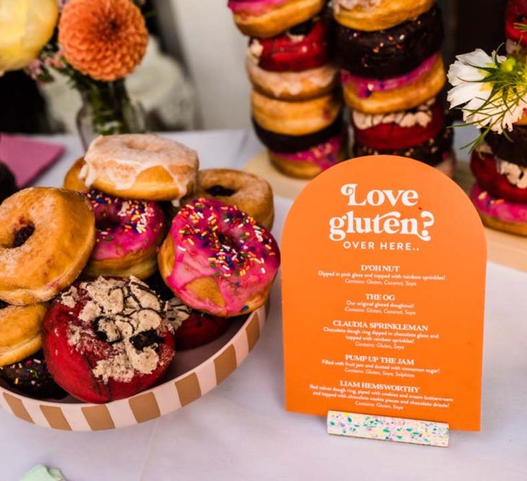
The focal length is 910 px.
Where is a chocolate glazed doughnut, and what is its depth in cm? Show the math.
Pixel: (390, 47)
Edges: (337, 60), (443, 33)
Size in the image = √((443 - 337)² + (60 - 33)²) = 109 px
Physical size ≈ 9.4 cm
Distance from the camera = focal length · physical size / size in the image = 910 · 9.4 / 109 = 78.5 cm
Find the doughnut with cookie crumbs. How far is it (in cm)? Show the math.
Pixel: (107, 339)
Edges: (44, 354), (169, 323)
Size in the image = √((169 - 44)² + (354 - 323)²) = 129 px
Physical size ≈ 8.5 cm
Distance from the camera = focal length · physical size / size in the image = 910 · 8.5 / 129 = 60.0 cm
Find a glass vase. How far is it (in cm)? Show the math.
Pixel: (108, 111)
Edges: (77, 114), (143, 109)
Size in the image = √((143 - 77)² + (114 - 109)²) = 66 px
Physical size ≈ 6.8 cm
Distance from the camera = focal length · physical size / size in the image = 910 · 6.8 / 66 = 93.8 cm
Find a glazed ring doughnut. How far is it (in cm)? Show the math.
Pixel: (218, 259)
Edges: (173, 223), (266, 296)
Size in the image = √((266 - 173)² + (296 - 223)²) = 118 px
Physical size ≈ 8.3 cm
Distance from the camera = focal length · physical size / size in the image = 910 · 8.3 / 118 = 64.0 cm
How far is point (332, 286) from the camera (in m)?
0.598
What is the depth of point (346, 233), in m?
0.582
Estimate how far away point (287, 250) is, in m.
0.598
